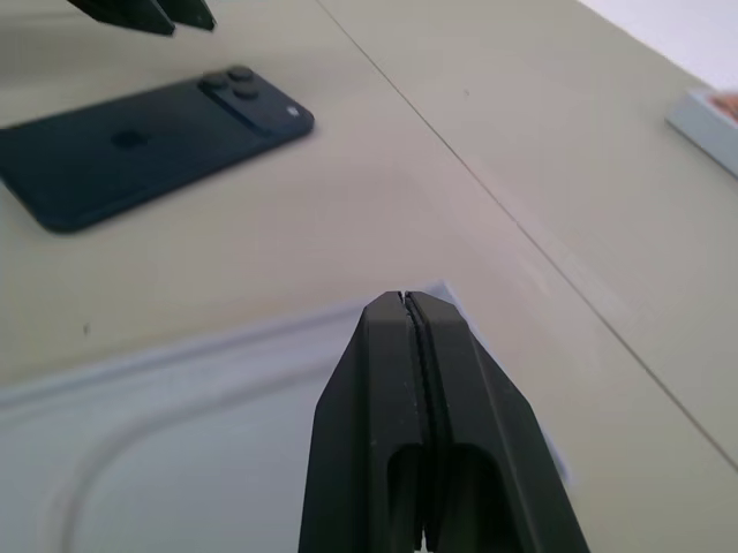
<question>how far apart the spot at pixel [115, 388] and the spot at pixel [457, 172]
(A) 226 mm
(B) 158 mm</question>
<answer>A</answer>
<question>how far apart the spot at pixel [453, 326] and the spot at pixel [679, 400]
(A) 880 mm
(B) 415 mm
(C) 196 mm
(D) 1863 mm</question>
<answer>C</answer>
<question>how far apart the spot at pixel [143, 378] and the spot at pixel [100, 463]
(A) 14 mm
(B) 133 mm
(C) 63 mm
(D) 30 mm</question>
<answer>D</answer>
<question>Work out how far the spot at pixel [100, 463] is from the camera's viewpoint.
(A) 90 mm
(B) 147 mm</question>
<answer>B</answer>
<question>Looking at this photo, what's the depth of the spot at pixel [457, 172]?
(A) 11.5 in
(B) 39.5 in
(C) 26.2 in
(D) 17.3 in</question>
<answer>A</answer>
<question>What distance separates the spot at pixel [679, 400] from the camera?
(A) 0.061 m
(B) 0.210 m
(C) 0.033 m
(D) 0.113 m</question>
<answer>B</answer>
